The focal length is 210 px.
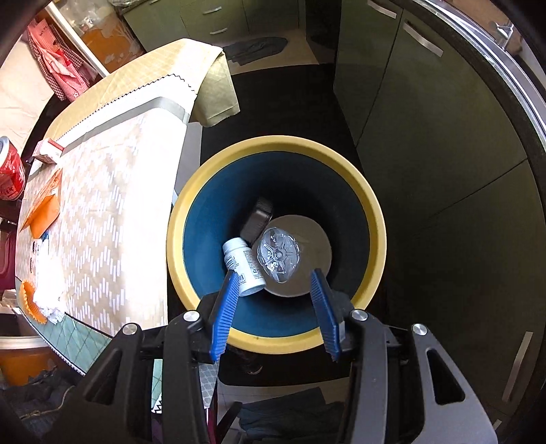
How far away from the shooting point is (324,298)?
3.49 inches

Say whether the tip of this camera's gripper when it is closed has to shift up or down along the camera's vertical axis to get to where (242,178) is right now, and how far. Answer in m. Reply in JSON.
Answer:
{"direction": "up", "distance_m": 0.104}

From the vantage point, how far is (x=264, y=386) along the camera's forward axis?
74.5cm

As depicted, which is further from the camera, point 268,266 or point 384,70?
point 384,70

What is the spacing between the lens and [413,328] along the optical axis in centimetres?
6.0

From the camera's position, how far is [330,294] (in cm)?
8.9

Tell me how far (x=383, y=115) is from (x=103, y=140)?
750mm

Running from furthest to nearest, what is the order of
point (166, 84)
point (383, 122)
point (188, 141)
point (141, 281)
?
point (188, 141)
point (383, 122)
point (166, 84)
point (141, 281)

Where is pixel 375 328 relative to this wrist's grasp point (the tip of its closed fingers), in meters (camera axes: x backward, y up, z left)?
(0.065, -0.003, -0.037)

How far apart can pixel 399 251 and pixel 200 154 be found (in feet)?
3.47

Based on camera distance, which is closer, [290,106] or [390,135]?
[390,135]

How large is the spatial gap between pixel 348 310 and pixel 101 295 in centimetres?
23.4

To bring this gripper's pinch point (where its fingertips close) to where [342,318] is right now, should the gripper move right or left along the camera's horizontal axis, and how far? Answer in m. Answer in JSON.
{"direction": "right", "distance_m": 0.026}

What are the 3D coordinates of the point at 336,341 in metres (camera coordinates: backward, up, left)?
(-0.066, -0.044, -0.023)

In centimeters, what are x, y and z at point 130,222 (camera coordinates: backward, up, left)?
(-16.8, 0.1, 14.0)

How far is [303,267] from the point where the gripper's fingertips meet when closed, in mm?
251

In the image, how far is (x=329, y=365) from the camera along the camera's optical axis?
73.6cm

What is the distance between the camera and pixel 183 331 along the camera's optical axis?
0.209ft

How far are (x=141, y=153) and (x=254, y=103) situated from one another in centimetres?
113.3

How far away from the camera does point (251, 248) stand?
0.36 metres

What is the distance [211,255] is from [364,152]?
795 mm

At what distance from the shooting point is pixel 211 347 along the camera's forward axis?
2.48 inches

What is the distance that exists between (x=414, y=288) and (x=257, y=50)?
188.4cm

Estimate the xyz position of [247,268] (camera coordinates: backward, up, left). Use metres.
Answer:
(-0.331, -0.074, 0.042)

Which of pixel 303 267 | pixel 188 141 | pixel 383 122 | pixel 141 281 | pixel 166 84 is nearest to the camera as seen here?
pixel 141 281

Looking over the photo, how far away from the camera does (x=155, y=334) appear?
66 mm

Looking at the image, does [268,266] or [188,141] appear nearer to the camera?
[268,266]
